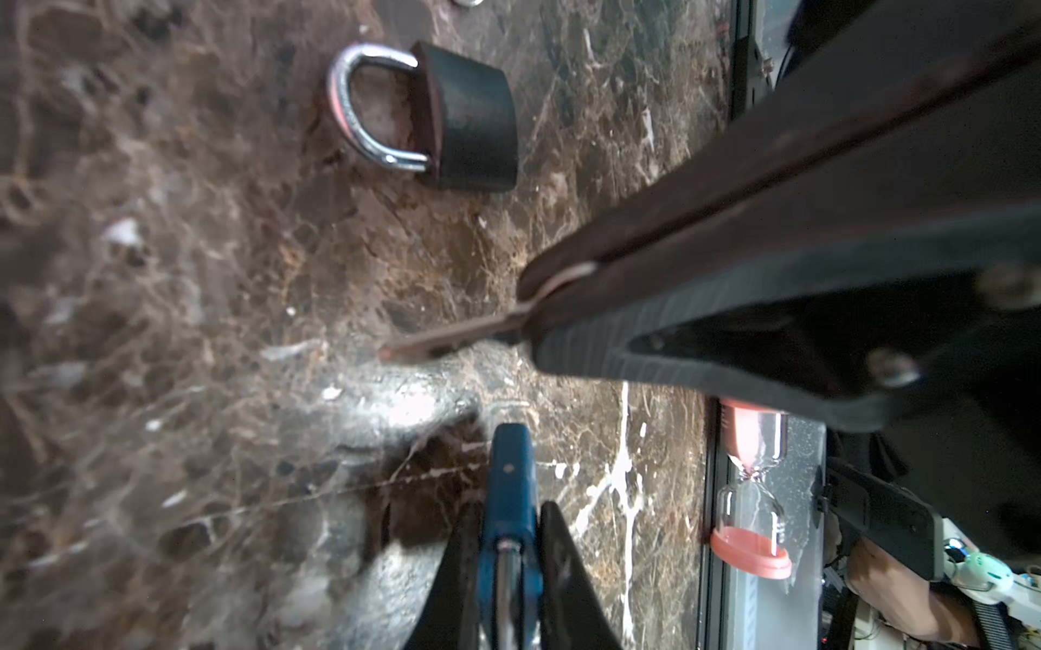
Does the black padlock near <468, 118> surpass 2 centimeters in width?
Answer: yes
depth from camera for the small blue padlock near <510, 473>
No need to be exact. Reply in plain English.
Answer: Approximately 9 centimeters.
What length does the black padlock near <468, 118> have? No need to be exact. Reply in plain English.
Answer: Estimated 5 centimeters.
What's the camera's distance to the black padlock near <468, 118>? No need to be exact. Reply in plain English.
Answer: It's 9 centimeters away.
